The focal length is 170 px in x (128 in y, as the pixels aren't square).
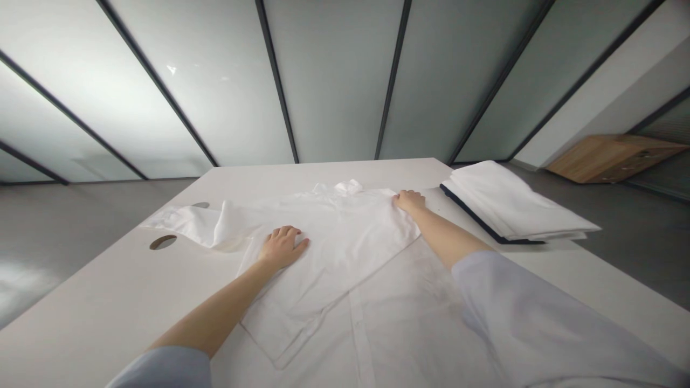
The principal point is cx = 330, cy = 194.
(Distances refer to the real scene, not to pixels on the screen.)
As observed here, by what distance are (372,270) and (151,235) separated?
0.645 metres

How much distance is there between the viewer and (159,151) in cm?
190.6

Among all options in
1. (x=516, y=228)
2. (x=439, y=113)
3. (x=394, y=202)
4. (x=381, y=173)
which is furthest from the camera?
(x=439, y=113)

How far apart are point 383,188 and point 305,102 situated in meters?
1.618

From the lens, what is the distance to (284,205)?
58.5 centimetres

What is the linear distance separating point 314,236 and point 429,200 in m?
0.442

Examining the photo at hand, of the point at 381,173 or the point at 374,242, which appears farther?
the point at 381,173

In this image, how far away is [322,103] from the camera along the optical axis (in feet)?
5.745

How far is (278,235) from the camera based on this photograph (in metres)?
0.426

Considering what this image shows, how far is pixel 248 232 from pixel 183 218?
0.814 feet

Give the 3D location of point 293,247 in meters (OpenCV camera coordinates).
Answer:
(-0.090, 0.170, 0.409)

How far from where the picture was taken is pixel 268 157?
6.441 feet

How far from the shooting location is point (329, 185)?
2.227 feet

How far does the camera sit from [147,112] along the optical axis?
1574 millimetres

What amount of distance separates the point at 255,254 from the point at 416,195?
524mm

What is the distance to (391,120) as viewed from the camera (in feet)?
5.751

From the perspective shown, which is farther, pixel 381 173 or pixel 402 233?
pixel 381 173

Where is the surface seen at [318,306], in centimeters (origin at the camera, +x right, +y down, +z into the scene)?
(-2.2, 27.1, 30.8)

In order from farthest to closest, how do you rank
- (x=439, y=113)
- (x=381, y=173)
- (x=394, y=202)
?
(x=439, y=113)
(x=381, y=173)
(x=394, y=202)

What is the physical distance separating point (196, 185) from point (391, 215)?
0.820 m

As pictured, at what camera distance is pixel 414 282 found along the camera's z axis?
1.137 feet

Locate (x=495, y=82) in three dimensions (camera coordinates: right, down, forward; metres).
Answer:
(1.464, -1.325, 1.477)
